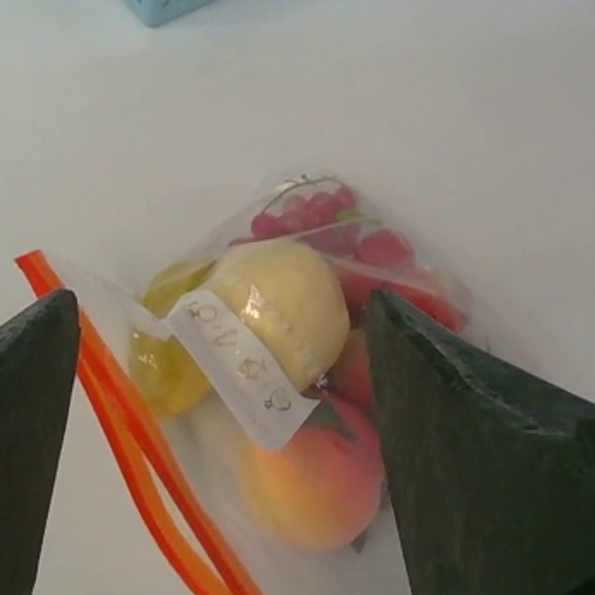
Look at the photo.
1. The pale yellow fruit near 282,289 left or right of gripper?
right
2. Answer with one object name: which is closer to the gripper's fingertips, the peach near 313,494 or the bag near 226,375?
the bag
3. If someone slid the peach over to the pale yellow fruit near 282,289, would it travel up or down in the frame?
up
